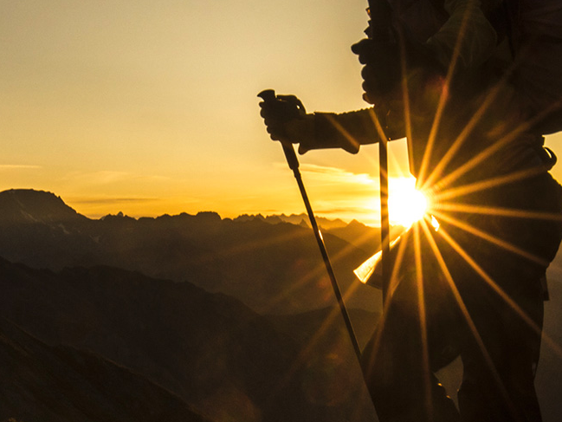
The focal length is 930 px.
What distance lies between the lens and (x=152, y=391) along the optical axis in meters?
44.6

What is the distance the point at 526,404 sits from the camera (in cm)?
353

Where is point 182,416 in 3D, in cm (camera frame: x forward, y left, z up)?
(4395, 474, -987)

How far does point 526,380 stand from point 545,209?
0.65 metres

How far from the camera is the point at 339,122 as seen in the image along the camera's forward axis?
3604mm

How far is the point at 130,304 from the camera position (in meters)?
69.1

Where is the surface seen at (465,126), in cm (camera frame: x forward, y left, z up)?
(336, -66, 30)

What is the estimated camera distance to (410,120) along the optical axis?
11.1 feet

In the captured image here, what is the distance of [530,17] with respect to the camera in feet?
10.7

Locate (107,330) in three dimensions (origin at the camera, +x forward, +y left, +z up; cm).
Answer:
(6540, 1231, -853)

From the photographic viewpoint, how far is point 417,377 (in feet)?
11.0

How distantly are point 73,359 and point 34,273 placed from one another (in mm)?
26372

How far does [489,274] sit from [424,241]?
27 cm

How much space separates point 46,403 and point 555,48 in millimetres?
37669

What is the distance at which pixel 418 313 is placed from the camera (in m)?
3.39

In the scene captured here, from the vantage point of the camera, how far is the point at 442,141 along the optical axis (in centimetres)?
341

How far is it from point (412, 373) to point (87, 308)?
65650 mm

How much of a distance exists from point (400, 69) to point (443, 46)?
339 mm
